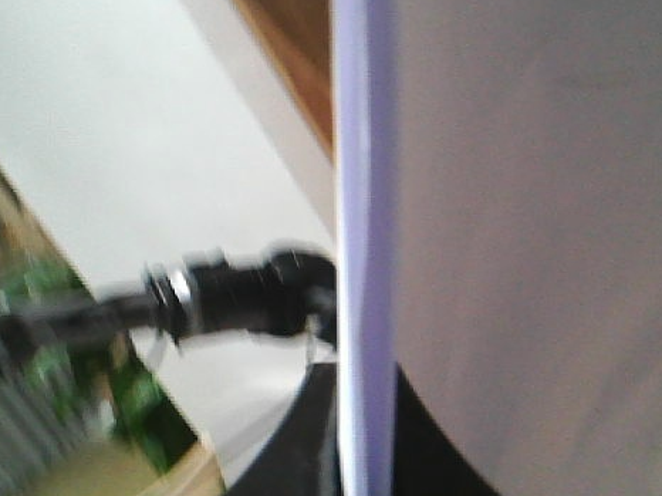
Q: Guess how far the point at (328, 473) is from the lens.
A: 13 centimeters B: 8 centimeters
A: B
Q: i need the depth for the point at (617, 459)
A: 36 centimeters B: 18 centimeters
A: B
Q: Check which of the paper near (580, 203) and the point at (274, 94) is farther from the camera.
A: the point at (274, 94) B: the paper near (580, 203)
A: A
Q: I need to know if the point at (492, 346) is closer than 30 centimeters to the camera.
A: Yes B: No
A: A
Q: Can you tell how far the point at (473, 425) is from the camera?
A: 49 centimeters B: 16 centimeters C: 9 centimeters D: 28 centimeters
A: B
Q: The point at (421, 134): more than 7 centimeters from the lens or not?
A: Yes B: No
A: A
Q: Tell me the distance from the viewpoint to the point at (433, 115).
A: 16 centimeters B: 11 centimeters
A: A
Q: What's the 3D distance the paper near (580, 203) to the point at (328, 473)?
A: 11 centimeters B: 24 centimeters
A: A
